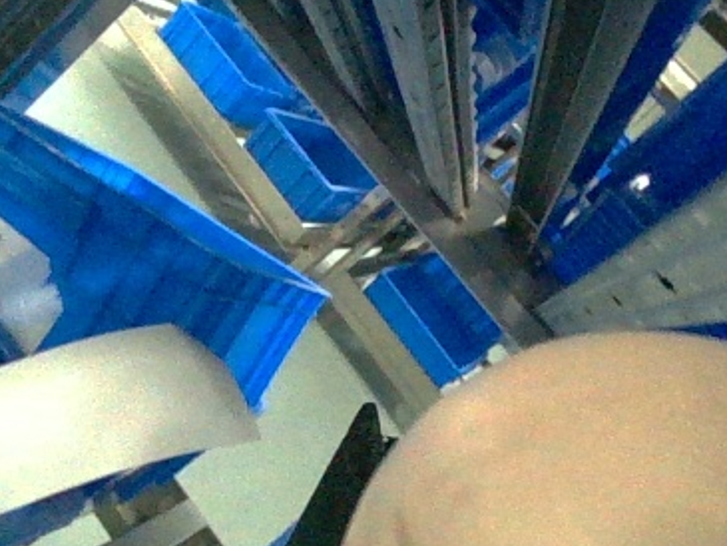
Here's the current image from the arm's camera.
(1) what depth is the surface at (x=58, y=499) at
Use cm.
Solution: 52.3
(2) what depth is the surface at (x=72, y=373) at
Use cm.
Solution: 54.1
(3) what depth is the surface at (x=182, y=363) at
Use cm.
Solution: 58.4
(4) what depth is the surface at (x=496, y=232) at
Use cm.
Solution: 80.6
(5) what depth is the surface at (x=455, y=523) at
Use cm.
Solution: 7.5
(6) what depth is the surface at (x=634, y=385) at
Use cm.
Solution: 7.9
